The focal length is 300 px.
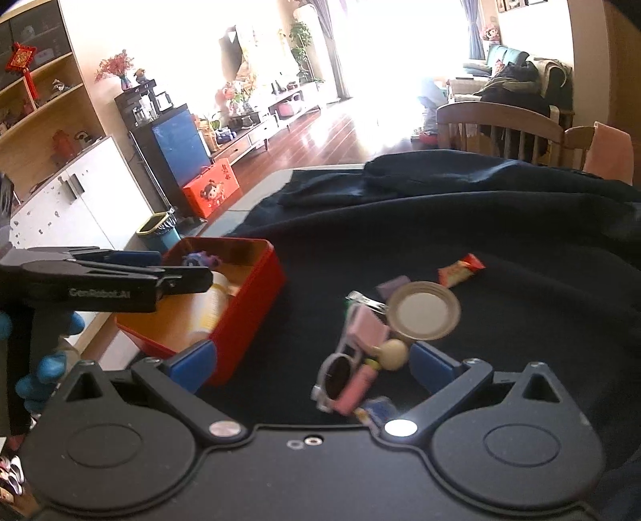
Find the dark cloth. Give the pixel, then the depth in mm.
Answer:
[501,225], 342 mm

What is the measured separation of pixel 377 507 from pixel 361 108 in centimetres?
447.5

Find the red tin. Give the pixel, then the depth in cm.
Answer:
(248, 313), 33.8 cm

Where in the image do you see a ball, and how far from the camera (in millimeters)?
(394, 354), 267 millimeters

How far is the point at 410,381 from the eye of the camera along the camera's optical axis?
26.2 cm

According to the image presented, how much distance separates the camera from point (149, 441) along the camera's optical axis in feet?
0.154

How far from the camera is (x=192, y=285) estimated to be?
19.5cm

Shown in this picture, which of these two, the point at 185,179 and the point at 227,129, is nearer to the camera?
the point at 185,179

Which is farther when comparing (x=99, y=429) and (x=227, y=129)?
(x=227, y=129)

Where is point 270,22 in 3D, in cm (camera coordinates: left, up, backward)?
(59.7, 340.6, -293.5)

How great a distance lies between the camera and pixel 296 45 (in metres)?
3.423

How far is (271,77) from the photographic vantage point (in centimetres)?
319.0

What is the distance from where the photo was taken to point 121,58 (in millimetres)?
1461

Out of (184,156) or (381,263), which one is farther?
(184,156)

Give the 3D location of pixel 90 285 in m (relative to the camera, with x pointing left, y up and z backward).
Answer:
(0.113, -0.006, -0.120)

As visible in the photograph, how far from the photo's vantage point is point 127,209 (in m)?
1.790

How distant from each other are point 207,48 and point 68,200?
2.213m

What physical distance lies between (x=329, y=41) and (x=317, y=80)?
0.715 metres

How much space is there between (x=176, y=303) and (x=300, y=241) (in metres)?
0.214

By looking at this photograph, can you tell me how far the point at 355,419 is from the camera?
0.248m

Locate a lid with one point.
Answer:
(425,311)
